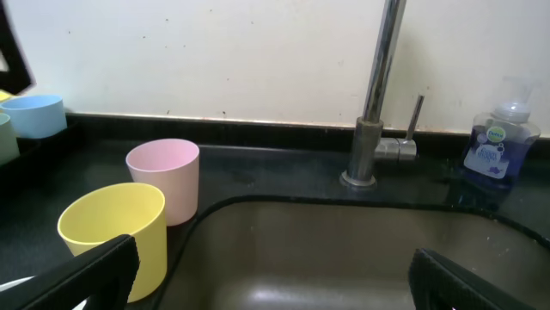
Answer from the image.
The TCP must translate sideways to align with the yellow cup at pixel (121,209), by 14.7 cm left.
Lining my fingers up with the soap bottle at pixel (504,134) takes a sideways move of 29.8 cm right.
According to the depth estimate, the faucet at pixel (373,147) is 37.3 cm from the camera.
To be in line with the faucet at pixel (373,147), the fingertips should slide 11.4 cm right.
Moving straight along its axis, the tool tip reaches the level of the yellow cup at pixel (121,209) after 10.9 cm.
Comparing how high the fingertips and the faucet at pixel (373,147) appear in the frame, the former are lower.
